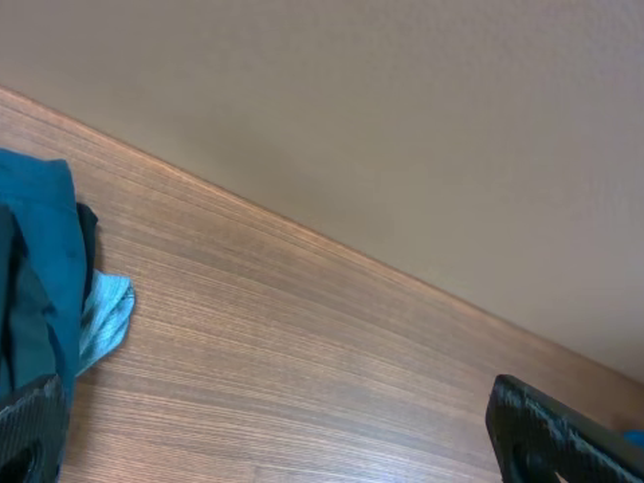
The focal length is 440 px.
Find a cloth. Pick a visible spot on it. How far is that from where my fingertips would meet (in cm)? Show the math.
Where the fingertips would meet: pixel (276, 396), depth ≈ 9.5 cm
Cloth: pixel (112, 297), depth ≈ 36.6 cm
Forward = object depth - fingertip depth = 36.6 - 9.5 = 27.1 cm
Right of the fingertips ≈ -14.1 cm
Down from the fingertips ≈ 1.2 cm
Straight-line distance = √(forward² + right² + down²) = √(27.1² + (-14.1)² + 1.2²) = 30.6 cm
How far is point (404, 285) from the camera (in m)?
0.614
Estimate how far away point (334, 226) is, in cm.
54.5
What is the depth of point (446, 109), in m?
0.361
